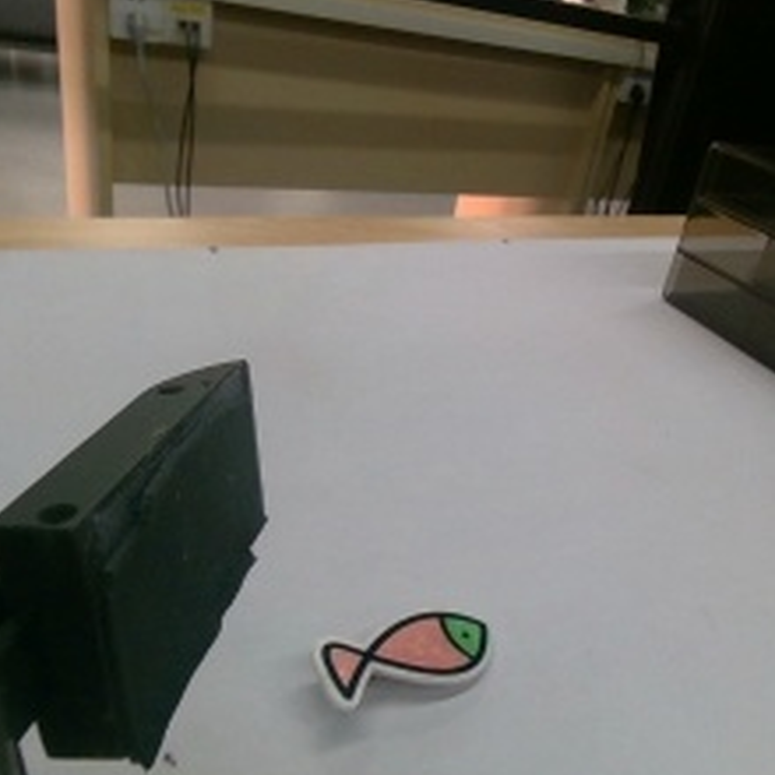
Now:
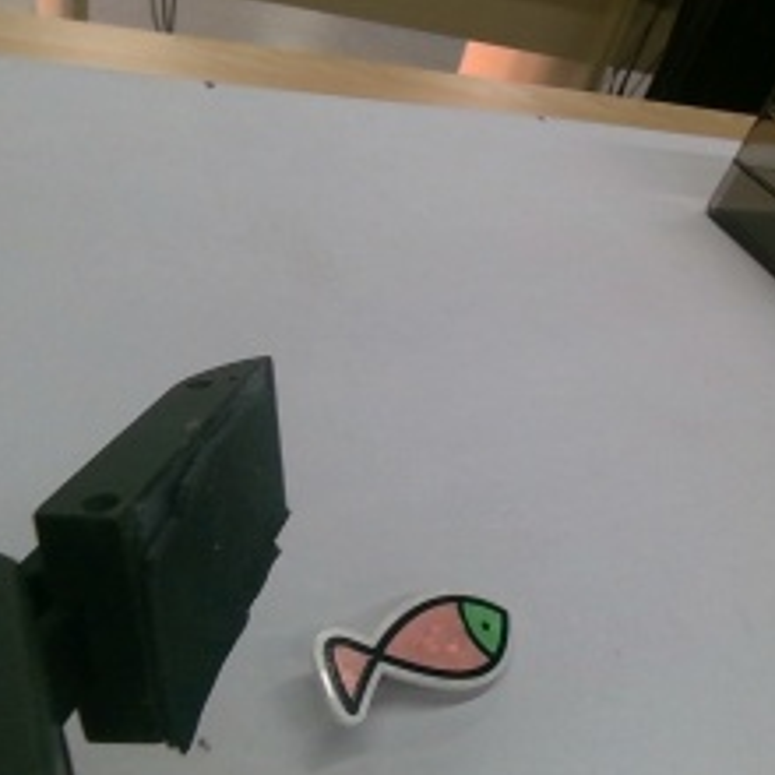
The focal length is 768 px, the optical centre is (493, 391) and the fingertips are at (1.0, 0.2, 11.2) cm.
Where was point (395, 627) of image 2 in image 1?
[383, 636]
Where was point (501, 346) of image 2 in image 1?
[477, 423]
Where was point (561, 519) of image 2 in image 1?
[534, 550]
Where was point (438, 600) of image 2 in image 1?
[422, 616]
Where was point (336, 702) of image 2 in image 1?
[334, 691]
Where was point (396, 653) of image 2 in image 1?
[385, 654]
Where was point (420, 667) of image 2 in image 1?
[407, 665]
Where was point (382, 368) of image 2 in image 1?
[369, 448]
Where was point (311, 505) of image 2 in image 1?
[311, 557]
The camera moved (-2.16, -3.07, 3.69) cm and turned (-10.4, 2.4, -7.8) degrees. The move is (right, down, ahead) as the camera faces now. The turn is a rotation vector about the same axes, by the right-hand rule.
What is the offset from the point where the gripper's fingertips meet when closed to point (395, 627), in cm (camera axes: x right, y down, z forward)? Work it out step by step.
In image 1: (383, 636)
Lens distortion: small
Corrected for the turn = (383, 636) rotated by (10.4, -2.4, 7.8) degrees = (333, 472)
Disparity in y = 472 − 627 = -155 px
Pixels from centre = 472 − 391 = 81 px
Depth = (focal length × move down − pixels from centre × move ahead) ÷ disparity = (768 × (-3.07) − 81 × 3.69) ÷ (-155) = (-2357.76 − 298.89) ÷ (-155) = -2656.65 ÷ (-155) = 17.1 cm
Right of the camera = (x − centre x) × depth ÷ focal length = (395 − 493) × 17.1 ÷ 768 = -2.2 cm
Down from the camera = (y − centre y) × depth ÷ focal length = (627 − 391) × 17.1 ÷ 768 = 5.3 cm
From the fingertips = (right, down, depth) − fingertips = (-2.2, 5.3, 17.1) − (1.0, 0.2, 11.2) = (-3.2, 5.1, 5.9) cm
Between the fingers? no
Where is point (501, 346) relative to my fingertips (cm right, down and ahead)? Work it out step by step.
In image 1: (477, 423)
Lens distortion: small
Corrected for the turn = (477, 423) rotated by (10.4, -2.4, 7.8) degrees = (450, 278)
Disparity in y = 278 − 346 = -68 px
Pixels from centre = 278 − 391 = -113 px
Depth = (focal length × move down − pixels from centre × move ahead) ÷ disparity = (768 × (-3.07) − (-113) × 3.69) ÷ (-68) = (-2357.76 − (-416.97)) ÷ (-68) = -1940.79 ÷ (-68) = 28.5 cm
Right of the camera = (x − centre x) × depth ÷ focal length = (501 − 493) × 28.5 ÷ 768 = 0.3 cm
Down from the camera = (y − centre y) × depth ÷ focal length = (346 − 391) × 28.5 ÷ 768 = -1.7 cm
From the fingertips = (right, down, depth) − fingertips = (0.3, -1.7, 28.5) − (1.0, 0.2, 11.2) = (-0.7, -1.9, 17.3) cm
Between the fingers? no
